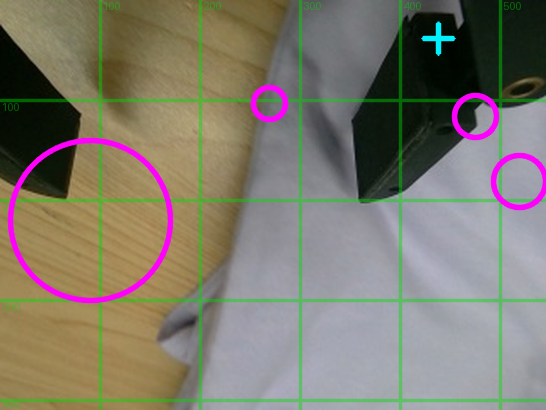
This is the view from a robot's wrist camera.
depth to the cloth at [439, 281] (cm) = 14.1
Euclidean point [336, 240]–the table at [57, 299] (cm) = 11.8
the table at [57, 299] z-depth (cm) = 15.0
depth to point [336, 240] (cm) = 13.0
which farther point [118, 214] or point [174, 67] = point [118, 214]
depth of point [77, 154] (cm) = 11.7
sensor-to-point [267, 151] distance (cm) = 11.4
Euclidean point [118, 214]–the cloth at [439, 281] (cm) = 12.0
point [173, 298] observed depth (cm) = 15.1
